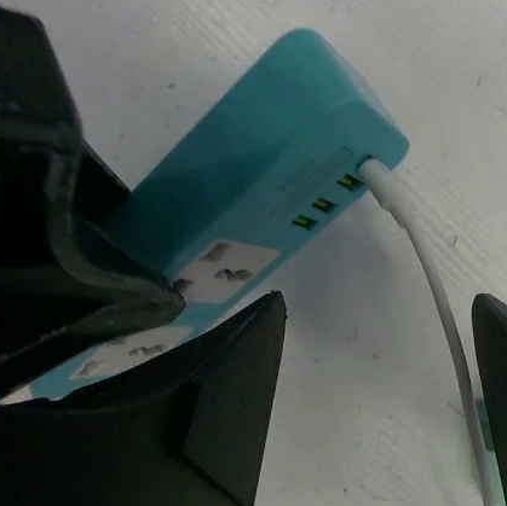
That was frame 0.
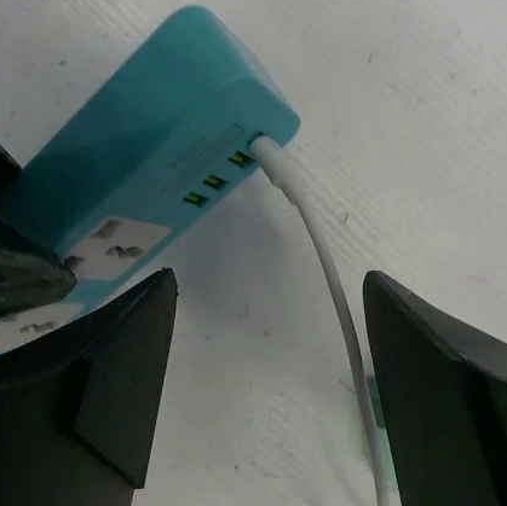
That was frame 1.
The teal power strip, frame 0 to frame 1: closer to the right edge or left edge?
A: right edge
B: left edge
B
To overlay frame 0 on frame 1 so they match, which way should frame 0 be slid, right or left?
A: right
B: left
B
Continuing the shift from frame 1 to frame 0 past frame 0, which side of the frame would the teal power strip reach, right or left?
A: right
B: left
A
